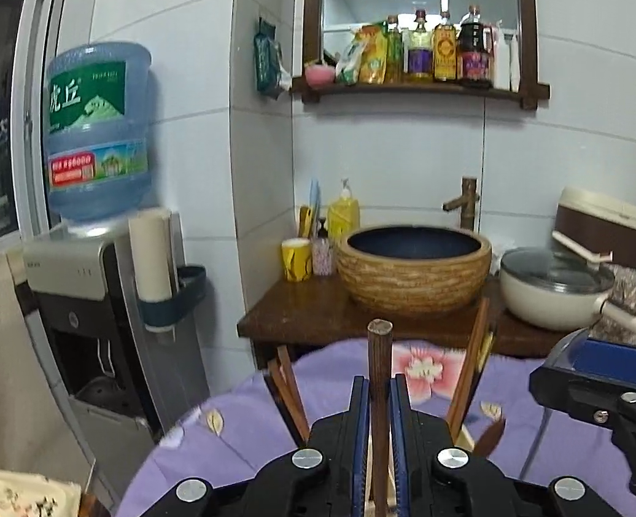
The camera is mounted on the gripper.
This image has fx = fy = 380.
Between the spot at pixel (546, 198) and the single chopstick at (380, 428), which is nearer the lens? Answer in a sentence.

The single chopstick at (380, 428) is closer.

depth from camera for the spot at pixel (224, 475)
Use millimetres. Answer in a sentence.

Its depth is about 413 mm.

Need depth of the spot at pixel (187, 205) from the camera. Use millimetres. Tell me briefly.

Approximately 873 mm.

How far is the spot at pixel (454, 452) from where the picture was taken, in millimetres? Tell me briefly.

73 mm or so.

